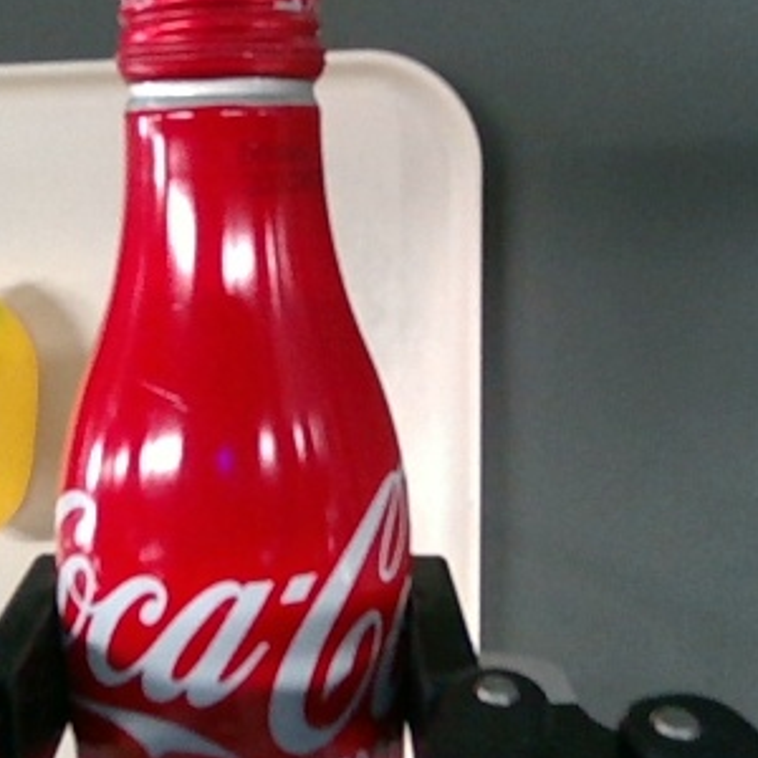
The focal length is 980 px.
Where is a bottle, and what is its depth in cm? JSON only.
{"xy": [231, 552], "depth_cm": 11.5}
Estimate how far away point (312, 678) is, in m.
0.119
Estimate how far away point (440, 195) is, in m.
0.296
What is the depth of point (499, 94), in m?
0.296
